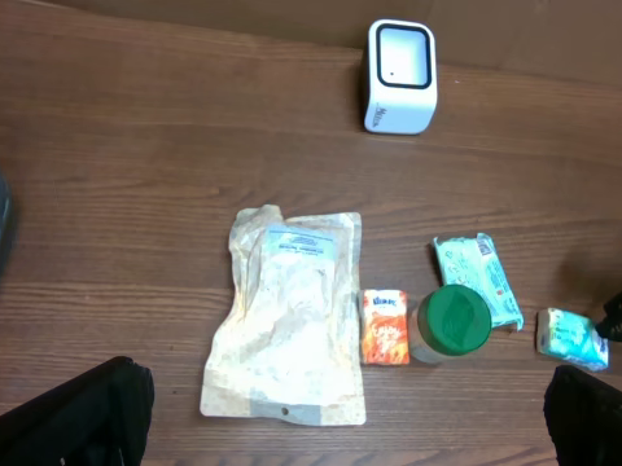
(1) In a Ken Burns effect going from the packet near <385, 348> to the pale pouch near <284, 363>, does the view drift left or right?
Solution: left
(2) In a Ken Burns effect going from the packet near <385, 348> to the pale pouch near <284, 363>, does the view drift left or right?
Solution: left
